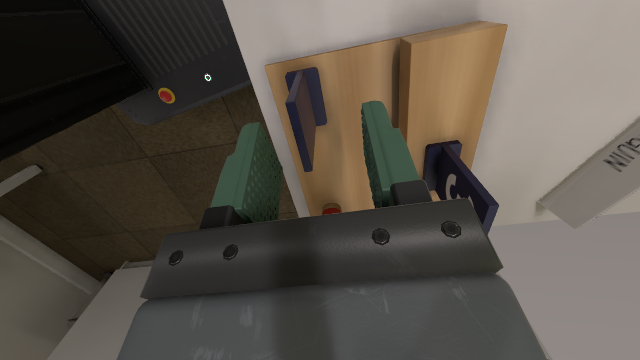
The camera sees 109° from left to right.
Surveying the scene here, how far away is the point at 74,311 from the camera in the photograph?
5.746 ft

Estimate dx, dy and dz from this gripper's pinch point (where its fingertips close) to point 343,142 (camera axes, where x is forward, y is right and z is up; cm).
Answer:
(10.6, 2.6, 1.6)

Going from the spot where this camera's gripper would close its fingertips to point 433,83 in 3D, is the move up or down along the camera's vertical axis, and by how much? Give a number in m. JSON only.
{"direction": "up", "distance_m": 0.048}

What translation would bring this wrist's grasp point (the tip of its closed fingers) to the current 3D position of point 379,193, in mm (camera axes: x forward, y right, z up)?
(-45, 23, -27)

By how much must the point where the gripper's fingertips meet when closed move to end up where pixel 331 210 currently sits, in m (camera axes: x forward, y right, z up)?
(0.145, 0.015, -0.058)

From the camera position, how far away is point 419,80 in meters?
0.169

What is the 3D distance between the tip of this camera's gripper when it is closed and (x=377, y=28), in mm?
117

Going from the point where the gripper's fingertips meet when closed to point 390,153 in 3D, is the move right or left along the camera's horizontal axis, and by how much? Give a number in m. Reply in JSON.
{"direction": "right", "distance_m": 0.028}

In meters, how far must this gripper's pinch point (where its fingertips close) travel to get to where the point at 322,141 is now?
0.107

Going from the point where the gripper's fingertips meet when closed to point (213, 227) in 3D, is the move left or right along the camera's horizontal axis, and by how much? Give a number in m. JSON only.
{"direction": "left", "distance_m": 0.035}

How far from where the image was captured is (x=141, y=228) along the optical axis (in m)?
1.497

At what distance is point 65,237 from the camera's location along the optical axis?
1570 millimetres

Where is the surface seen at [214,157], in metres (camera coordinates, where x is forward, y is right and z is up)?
(1.150, -0.523, 0.111)

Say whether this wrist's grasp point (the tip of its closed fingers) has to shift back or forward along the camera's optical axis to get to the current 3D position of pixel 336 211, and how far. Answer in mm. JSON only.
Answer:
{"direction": "forward", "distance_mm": 145}

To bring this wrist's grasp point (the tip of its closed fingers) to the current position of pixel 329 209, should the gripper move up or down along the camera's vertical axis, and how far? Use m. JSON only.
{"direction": "down", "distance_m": 0.057}

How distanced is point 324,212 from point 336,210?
0.048 feet

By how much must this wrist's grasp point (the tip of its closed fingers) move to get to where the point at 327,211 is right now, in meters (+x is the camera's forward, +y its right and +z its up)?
(0.146, 0.011, -0.060)

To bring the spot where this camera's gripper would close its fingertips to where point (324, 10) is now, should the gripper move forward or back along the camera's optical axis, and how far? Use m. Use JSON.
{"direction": "forward", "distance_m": 0.044}
